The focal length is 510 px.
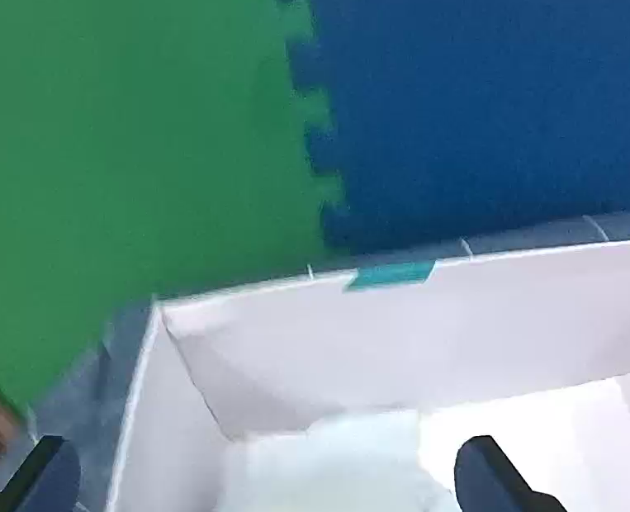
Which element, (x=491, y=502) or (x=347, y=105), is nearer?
(x=491, y=502)

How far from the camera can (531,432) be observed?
9.88 inches

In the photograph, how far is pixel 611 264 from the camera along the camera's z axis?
0.223 m

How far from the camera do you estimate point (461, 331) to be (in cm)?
24.5

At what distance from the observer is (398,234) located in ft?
1.563

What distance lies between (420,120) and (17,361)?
516 millimetres

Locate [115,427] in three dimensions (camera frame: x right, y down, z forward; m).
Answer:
(-0.129, 0.110, 0.298)

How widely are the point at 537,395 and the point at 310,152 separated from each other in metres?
0.267

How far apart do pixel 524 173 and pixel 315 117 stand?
0.649 feet

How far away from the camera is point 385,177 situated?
443 mm

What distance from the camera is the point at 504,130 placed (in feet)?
1.354

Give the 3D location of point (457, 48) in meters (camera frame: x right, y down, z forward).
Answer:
(0.114, -0.164, 0.367)

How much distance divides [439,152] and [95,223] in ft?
1.057

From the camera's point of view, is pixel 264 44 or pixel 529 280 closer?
pixel 529 280

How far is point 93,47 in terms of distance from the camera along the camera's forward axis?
355 mm

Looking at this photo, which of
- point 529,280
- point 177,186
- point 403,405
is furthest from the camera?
point 177,186

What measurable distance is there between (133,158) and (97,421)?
230 millimetres

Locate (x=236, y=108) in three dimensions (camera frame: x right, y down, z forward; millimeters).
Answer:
(-62, -122, 403)

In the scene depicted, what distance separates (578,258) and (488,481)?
0.163 m

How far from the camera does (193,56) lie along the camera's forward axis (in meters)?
0.372

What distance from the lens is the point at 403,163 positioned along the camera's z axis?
1.428ft

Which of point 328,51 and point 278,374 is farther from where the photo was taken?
point 328,51

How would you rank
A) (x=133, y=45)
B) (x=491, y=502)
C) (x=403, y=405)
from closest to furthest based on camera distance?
(x=491, y=502) < (x=403, y=405) < (x=133, y=45)
